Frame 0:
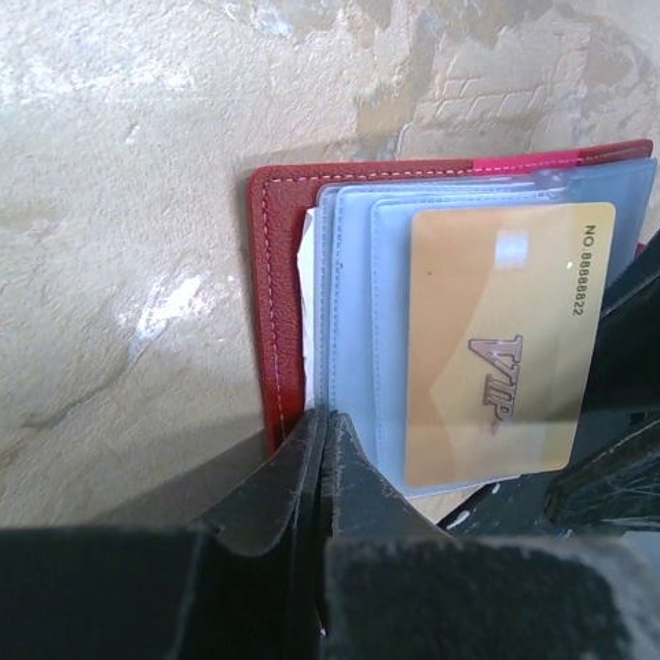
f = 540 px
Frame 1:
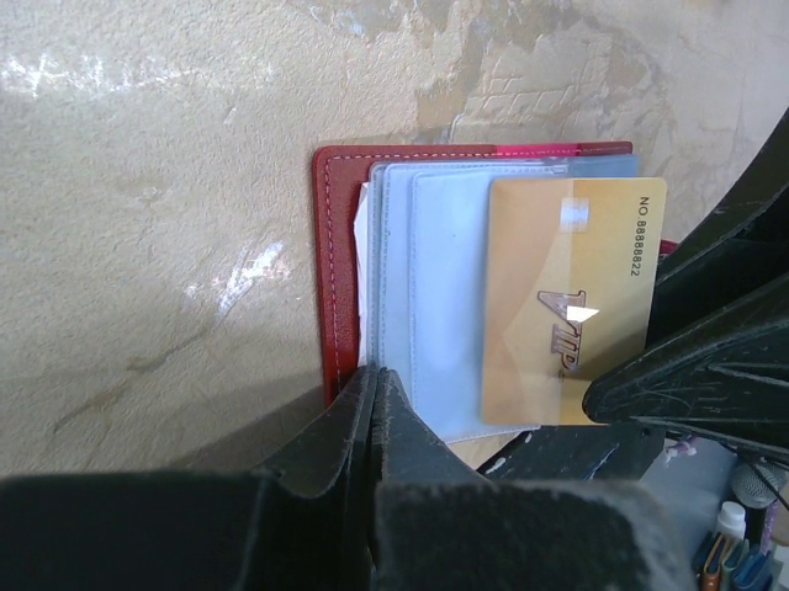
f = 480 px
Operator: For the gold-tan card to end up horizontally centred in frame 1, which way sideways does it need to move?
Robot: Left.
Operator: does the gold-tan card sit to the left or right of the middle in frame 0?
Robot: Right.
